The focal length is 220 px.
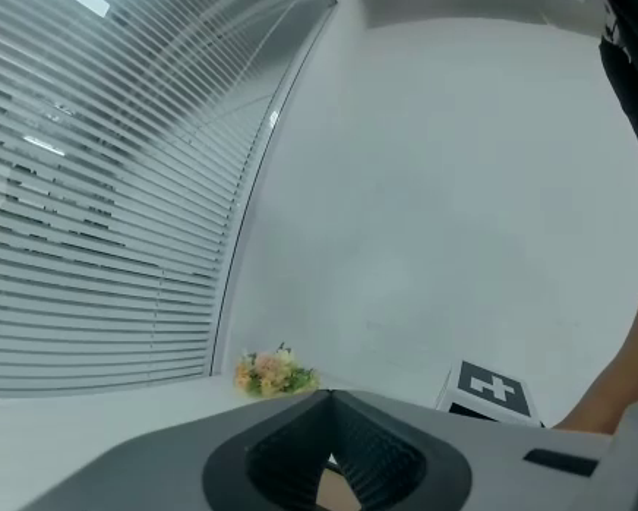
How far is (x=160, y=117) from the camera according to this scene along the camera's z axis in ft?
1.207

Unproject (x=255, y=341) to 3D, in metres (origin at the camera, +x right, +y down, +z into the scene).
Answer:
(-0.193, 0.254, 0.615)

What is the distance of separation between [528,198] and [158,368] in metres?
1.006

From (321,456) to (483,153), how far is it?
0.759 m

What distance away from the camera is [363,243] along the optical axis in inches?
23.23

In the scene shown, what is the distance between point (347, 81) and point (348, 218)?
1.876 ft

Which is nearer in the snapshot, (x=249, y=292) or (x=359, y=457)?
(x=359, y=457)

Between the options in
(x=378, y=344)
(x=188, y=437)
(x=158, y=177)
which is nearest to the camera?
(x=188, y=437)

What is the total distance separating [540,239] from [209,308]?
2.873ft

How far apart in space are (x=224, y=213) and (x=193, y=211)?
0.088 metres

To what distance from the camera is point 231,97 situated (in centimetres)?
49.9

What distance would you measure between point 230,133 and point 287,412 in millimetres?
619

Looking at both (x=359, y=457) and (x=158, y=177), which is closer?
(x=359, y=457)

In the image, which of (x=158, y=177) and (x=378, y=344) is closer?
(x=158, y=177)

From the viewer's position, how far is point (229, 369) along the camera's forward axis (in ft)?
1.856

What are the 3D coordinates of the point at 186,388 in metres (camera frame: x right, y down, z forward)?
(-0.315, 0.300, 0.419)

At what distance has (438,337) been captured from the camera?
480 millimetres

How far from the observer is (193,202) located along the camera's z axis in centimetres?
46.7

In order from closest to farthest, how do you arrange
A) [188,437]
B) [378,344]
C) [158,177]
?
[188,437], [158,177], [378,344]

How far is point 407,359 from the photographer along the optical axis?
19.48 inches

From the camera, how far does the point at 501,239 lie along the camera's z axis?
464mm

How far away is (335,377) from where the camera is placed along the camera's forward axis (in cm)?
54.6

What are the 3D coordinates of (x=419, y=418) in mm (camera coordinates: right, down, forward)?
(38, 62, 66)
